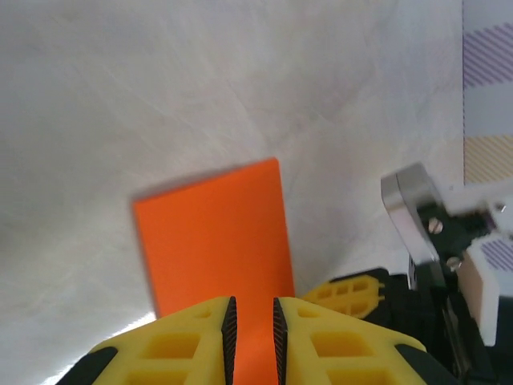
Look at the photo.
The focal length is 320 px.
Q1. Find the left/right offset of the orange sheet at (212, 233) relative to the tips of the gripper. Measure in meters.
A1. left by 0.02

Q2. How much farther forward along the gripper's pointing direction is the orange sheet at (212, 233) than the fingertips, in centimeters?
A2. 7

